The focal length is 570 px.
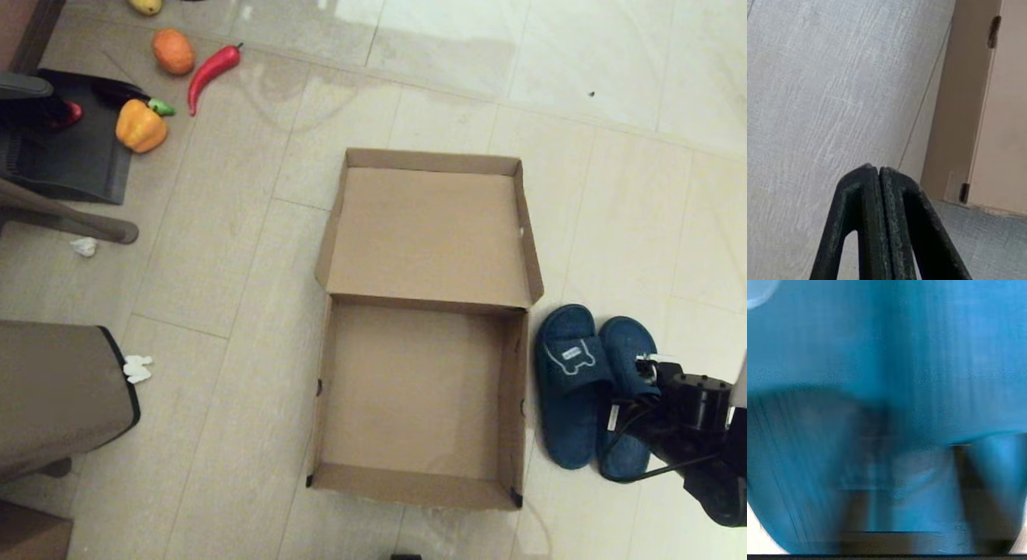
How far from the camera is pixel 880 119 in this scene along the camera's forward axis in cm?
65.2

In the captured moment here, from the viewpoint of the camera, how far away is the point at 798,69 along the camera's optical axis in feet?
2.067

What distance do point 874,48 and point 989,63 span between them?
0.158 metres

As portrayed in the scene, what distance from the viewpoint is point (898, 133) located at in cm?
65.7

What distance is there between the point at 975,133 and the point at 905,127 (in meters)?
0.137

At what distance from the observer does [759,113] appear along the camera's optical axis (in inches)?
24.32

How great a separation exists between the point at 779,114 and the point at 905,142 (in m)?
0.147

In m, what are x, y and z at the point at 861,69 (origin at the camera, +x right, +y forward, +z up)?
(-0.031, 0.648, 0.077)

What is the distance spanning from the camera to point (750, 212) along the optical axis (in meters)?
0.611

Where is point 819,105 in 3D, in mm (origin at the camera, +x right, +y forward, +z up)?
(-77, 635, 38)

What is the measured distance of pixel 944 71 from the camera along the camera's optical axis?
0.664 meters

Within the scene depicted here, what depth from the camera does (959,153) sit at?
0.567 metres

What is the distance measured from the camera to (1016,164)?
684 mm

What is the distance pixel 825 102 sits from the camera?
637 millimetres

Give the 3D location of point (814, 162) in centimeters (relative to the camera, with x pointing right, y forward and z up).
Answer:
(-8.2, 63.2, -2.6)
